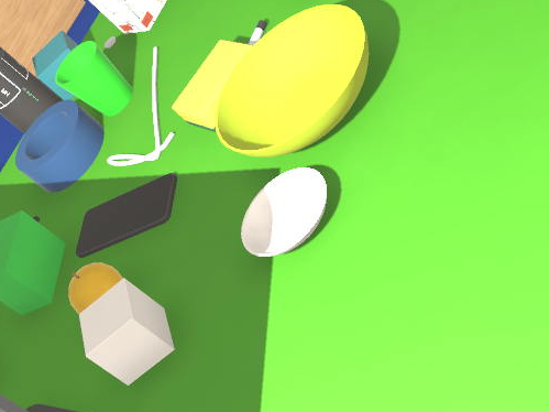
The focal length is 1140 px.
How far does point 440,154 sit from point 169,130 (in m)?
0.423

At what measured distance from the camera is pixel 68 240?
1359 mm

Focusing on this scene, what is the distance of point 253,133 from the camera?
3.967 feet

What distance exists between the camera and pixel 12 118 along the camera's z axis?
1.527 metres

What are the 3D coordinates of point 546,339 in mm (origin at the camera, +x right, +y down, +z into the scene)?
(199, 98, 852)

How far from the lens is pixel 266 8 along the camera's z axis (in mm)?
1376

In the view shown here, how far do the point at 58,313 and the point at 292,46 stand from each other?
39.8cm

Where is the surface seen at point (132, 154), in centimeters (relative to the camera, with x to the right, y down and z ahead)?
(-17.1, -6.2, 136.7)

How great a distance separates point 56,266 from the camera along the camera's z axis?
4.373 ft

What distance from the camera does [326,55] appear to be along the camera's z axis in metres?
1.220

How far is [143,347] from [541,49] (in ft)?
1.522

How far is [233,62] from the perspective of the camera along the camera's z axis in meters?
1.288

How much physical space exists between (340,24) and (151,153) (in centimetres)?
28.8

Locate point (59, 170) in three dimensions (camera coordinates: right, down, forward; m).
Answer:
(-0.269, -0.045, 1.414)

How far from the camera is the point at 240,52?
1.291m

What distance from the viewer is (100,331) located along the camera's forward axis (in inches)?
43.23
